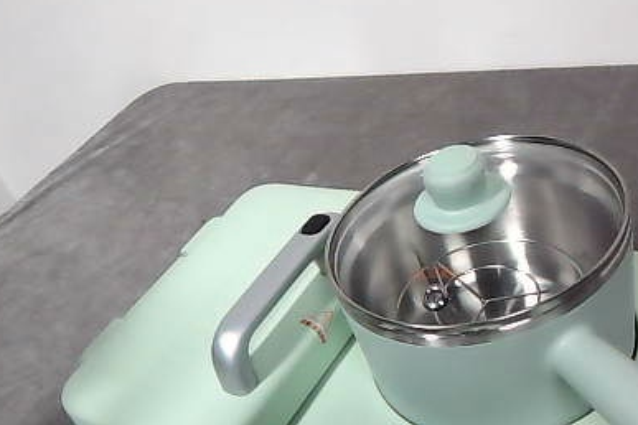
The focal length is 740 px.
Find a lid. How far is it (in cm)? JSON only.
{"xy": [485, 238], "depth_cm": 38.9}
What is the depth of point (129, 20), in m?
1.069
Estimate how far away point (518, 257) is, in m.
0.393
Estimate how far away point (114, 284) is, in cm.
75.9
